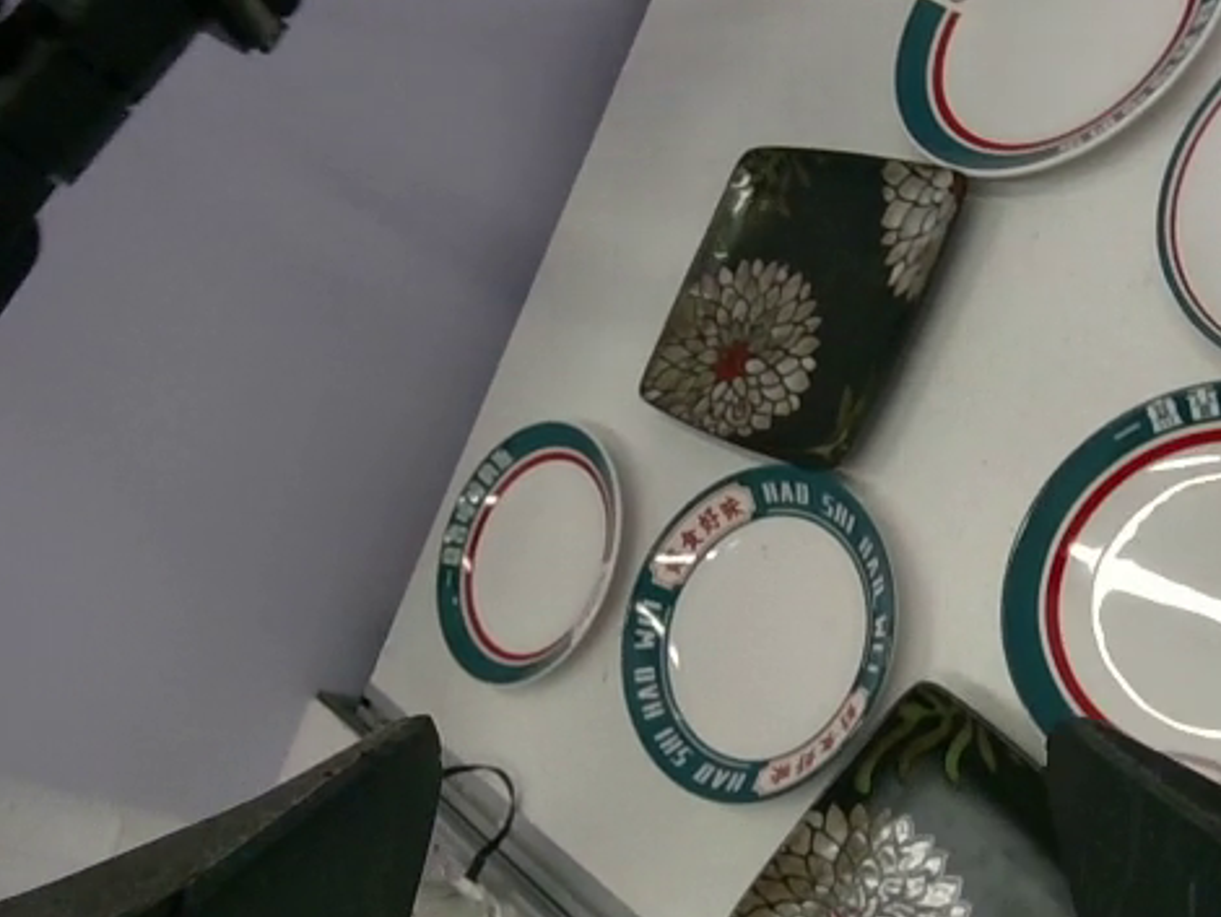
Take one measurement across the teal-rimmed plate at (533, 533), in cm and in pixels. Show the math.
Physical span ≈ 19.6 cm
Edge pixels: (482, 678), (573, 426)
Apparent span = sqrt((573 - 482)^2 + (678 - 426)^2) = 268 px
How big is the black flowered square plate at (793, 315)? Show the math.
Physical span ≈ 19.2 cm
Edge pixels: (740, 442), (861, 154)
Apparent span = sqrt((861 - 740)^2 + (442 - 154)^2) = 312 px
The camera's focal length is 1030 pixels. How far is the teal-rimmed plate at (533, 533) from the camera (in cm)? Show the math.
Distance = focal length * physical span / apparent span = 1030 * 19.6 / 268 = 75.3 cm
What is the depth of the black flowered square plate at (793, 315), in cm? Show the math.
Distance = focal length * physical span / apparent span = 1030 * 19.2 / 312 = 63.4 cm
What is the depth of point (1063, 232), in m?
0.55
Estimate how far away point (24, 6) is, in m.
0.43
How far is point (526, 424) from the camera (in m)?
0.81
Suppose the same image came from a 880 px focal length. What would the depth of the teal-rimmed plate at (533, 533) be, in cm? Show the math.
Distance = focal length * physical span / apparent span = 880 * 19.6 / 268 = 64.4 cm
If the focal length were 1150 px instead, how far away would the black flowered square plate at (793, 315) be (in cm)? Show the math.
Distance = focal length * physical span / apparent span = 1150 * 19.2 / 312 = 70.8 cm
